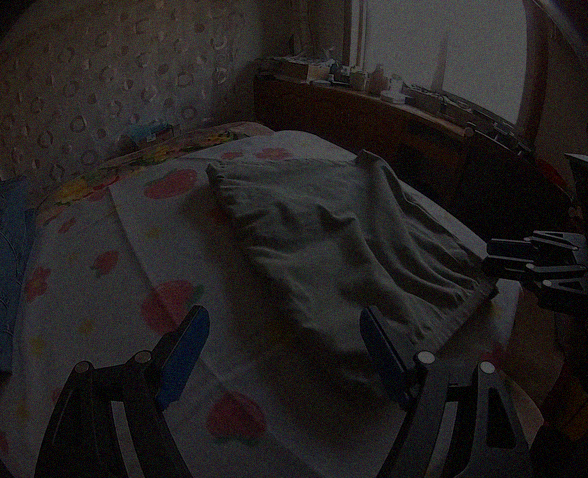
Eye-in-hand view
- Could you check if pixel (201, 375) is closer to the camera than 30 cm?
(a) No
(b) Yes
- (b)
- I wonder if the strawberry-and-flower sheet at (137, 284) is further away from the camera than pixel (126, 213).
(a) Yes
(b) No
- (b)
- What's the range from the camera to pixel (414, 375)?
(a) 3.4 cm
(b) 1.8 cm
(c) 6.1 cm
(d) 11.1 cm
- (c)
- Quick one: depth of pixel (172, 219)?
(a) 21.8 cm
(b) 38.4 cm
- (a)
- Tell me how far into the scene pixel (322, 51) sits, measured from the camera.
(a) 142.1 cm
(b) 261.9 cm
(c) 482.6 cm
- (a)
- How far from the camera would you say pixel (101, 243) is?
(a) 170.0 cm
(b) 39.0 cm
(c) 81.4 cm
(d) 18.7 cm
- (d)
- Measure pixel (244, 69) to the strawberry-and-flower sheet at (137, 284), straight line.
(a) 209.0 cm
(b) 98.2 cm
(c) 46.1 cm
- (a)
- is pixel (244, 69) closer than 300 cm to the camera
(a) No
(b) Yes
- (b)
